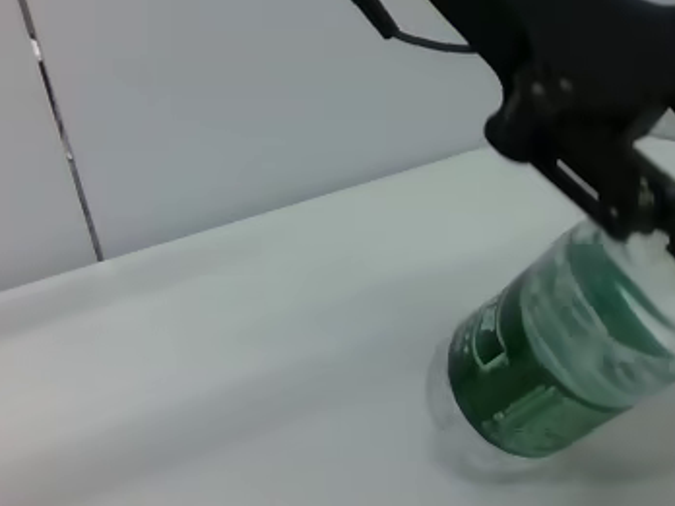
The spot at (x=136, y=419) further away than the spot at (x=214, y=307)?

No

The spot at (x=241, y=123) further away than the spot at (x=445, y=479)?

Yes

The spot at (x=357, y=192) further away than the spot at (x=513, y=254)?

Yes

